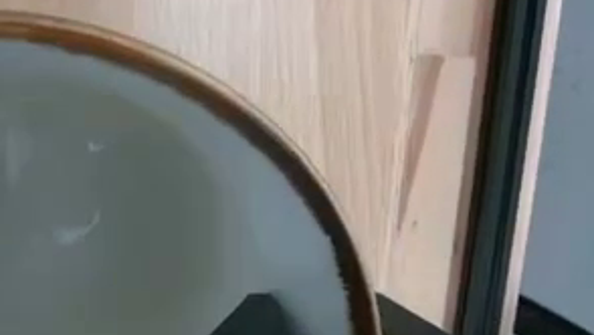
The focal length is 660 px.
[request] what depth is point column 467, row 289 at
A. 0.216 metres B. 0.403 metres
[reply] B. 0.403 metres
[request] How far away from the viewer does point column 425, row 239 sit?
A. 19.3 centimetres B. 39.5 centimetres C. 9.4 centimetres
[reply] B. 39.5 centimetres
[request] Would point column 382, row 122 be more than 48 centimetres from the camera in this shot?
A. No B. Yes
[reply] A. No
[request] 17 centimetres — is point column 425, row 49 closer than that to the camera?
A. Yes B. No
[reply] B. No
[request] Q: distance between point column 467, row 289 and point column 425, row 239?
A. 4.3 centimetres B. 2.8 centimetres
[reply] A. 4.3 centimetres
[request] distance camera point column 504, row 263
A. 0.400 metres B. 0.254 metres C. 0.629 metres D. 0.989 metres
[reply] A. 0.400 metres
